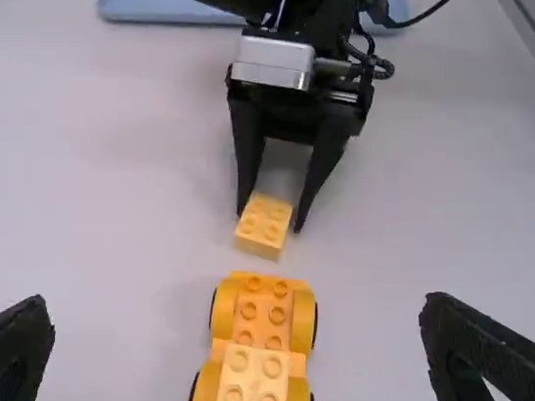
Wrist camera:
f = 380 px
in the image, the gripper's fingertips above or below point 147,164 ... below
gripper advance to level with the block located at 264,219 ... 15 centimeters
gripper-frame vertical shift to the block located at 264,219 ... 7 centimeters down
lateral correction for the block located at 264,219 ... right
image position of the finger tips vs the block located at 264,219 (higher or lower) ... lower
